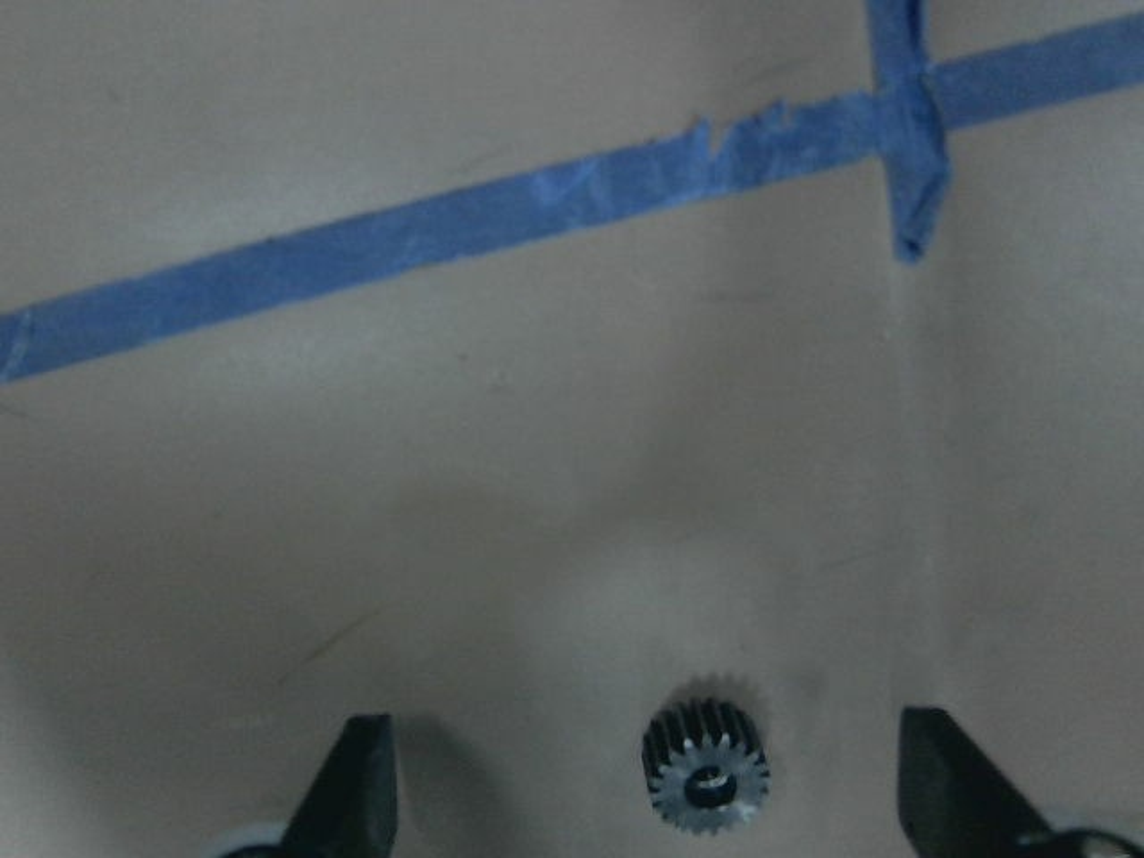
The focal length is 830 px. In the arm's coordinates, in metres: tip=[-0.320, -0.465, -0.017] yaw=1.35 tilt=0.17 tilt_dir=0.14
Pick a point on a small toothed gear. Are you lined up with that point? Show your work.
Small toothed gear: pixel (705, 764)
Where the gripper would land: (641, 729)
Error right in the image ≈ 0.010 m
Error up in the image ≈ 0.002 m
Image right, in the arm's axes = (cos(yaw), sin(yaw)) = (cos(1.35), sin(1.35)) = (0.219, 0.976)
Image up, in the arm's axes = (-sin(yaw), cos(yaw)) = (-0.976, 0.219)
Move = error right × image right + error up × image up = 0.010 × (0.219, 0.976) + 0.002 × (-0.976, 0.219) = (0.000, 0.010) m
New position = tip + move = (-0.320, -0.465) + (0.000, 0.010) = (-0.320, -0.455) m
Length of the move = √(0.000² + 0.010²) = 0.010 m
Lined up (within 0.02 m)? 0.010 < 0.02, so yes
